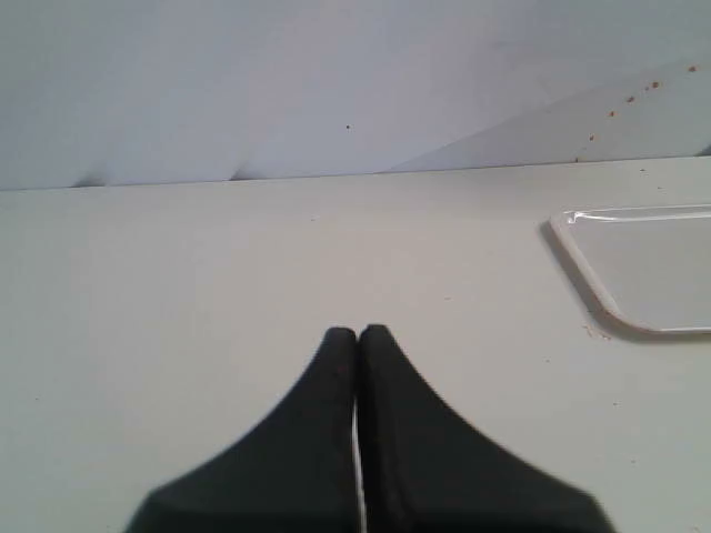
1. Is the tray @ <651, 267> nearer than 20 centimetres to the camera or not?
No.
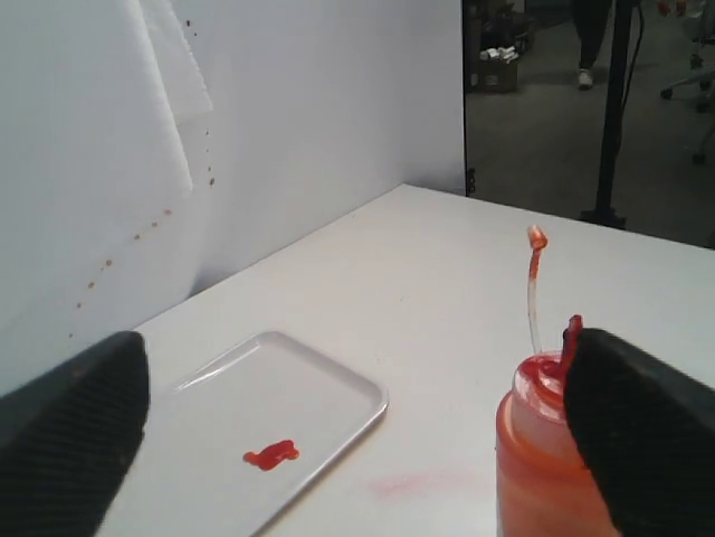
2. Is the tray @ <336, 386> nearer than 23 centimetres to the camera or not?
No.
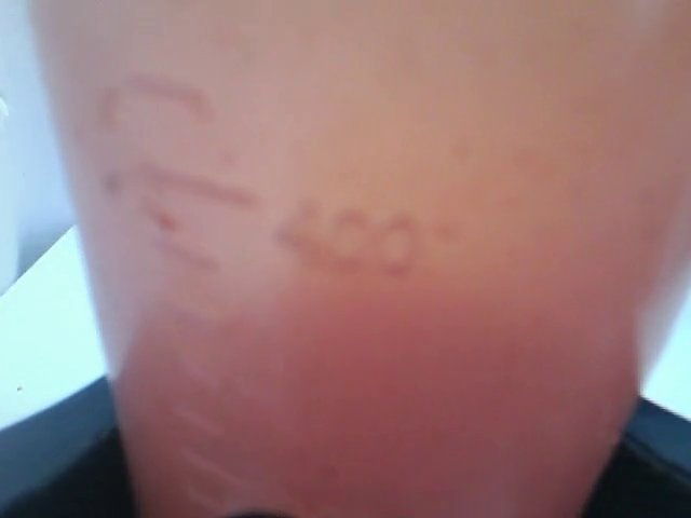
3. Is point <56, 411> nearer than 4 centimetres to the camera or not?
No.
